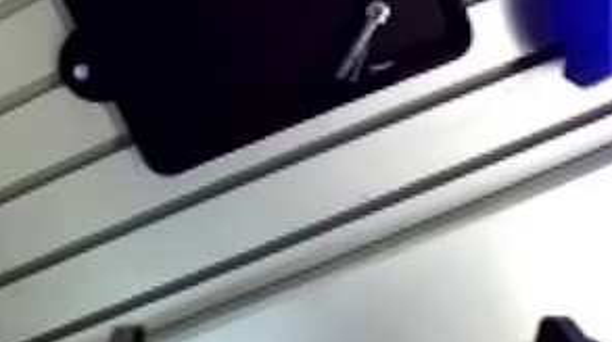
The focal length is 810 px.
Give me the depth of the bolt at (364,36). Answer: 0.440 m
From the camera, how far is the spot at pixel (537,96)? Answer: 0.484 m
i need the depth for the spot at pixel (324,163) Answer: 0.479 m
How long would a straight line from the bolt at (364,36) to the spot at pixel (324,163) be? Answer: 0.083 m
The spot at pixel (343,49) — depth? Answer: 0.448 m
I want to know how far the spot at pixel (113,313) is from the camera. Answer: 0.498 m
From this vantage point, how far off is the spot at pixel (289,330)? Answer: 0.508 m
